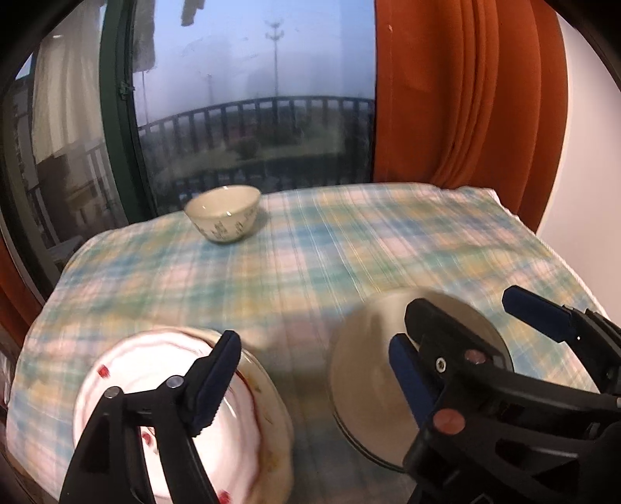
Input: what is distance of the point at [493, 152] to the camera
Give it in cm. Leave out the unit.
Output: 47.2
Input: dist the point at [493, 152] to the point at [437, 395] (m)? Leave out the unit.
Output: 0.734
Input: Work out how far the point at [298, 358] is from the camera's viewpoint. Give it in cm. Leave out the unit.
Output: 21.8
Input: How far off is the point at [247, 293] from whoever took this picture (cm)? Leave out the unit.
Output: 28.5
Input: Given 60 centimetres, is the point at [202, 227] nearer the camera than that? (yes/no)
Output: Yes
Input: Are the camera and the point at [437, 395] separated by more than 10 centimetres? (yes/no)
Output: No
